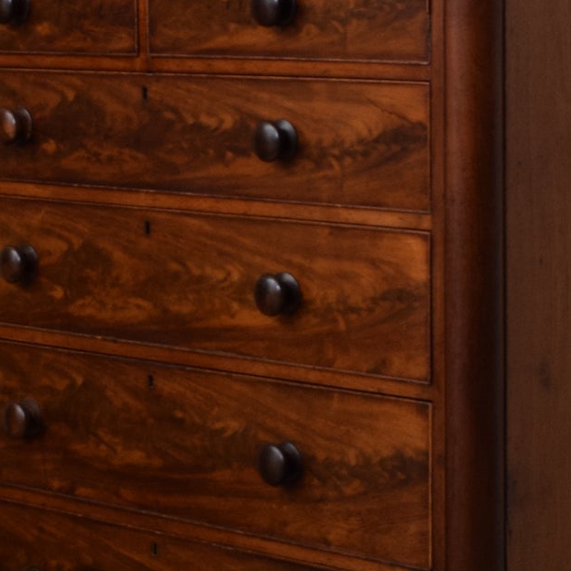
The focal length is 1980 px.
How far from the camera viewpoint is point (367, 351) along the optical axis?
208 cm

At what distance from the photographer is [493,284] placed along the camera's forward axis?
1994 millimetres

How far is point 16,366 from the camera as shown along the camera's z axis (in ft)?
8.14

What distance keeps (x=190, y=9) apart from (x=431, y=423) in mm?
551

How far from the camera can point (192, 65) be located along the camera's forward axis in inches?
87.5

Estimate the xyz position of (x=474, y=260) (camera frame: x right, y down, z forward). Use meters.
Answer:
(0.19, -0.02, 1.98)

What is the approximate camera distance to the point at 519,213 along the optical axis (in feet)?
6.62

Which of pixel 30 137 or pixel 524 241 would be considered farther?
pixel 30 137

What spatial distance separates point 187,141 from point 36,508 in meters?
0.54

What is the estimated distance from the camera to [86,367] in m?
2.39

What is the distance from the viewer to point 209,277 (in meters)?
2.24

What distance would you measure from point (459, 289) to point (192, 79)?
436 millimetres

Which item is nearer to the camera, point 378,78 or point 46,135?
point 378,78

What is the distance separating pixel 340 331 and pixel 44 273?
19.1 inches

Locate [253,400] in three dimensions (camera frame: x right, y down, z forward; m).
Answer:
(-0.04, 0.13, 2.20)

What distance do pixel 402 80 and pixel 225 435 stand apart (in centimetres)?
48

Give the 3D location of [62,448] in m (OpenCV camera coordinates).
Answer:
(-0.28, 0.20, 2.43)

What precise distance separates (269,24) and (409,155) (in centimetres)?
22

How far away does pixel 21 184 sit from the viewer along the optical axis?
2.45 metres

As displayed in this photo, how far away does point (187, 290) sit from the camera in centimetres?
226

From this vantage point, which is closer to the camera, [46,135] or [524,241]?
[524,241]
